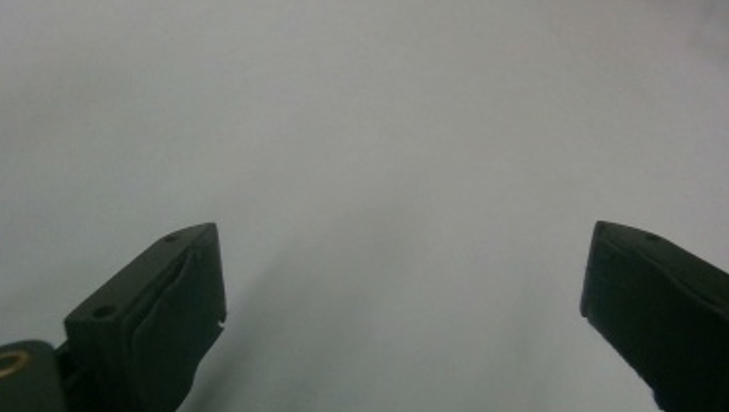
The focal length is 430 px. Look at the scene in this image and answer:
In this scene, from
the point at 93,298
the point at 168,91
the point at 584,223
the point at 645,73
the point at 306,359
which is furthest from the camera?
the point at 645,73

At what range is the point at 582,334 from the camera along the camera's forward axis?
0.527ft

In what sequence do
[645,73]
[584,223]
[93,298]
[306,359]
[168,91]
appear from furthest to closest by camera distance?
1. [645,73]
2. [584,223]
3. [168,91]
4. [306,359]
5. [93,298]

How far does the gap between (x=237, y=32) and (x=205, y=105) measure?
38 millimetres

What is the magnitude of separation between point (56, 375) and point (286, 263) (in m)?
0.085

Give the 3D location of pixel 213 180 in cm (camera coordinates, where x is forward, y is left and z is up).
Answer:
(14.5, 5.1, 0.9)

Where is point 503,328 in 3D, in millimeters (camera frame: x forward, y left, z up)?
(152, -50, -44)

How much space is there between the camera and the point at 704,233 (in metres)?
0.201

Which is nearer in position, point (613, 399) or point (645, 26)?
point (613, 399)

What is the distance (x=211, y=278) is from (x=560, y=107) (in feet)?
0.606

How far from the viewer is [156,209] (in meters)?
0.135

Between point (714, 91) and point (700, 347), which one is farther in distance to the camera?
point (714, 91)

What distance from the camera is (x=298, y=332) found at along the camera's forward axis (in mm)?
132

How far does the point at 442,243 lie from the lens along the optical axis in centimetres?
15.9

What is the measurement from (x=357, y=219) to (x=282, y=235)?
2.7 cm

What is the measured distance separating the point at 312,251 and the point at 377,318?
0.031 m

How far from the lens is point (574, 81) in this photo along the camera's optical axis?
0.713 ft

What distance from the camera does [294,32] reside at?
18.0 centimetres

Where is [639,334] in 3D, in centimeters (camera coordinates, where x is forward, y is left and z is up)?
(7.8, -5.0, -2.4)

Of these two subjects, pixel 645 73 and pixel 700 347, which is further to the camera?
pixel 645 73

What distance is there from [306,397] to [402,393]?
31mm

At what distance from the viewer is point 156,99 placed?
0.151 metres

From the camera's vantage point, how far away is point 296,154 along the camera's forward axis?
0.516 ft
